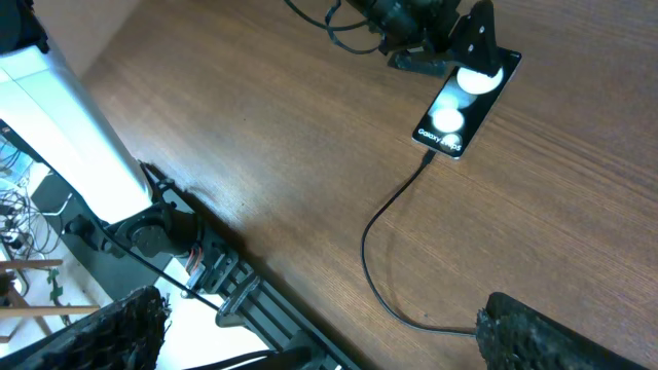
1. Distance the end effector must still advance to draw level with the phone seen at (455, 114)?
36.3 centimetres.
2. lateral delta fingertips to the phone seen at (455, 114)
Right by 16.7 centimetres.
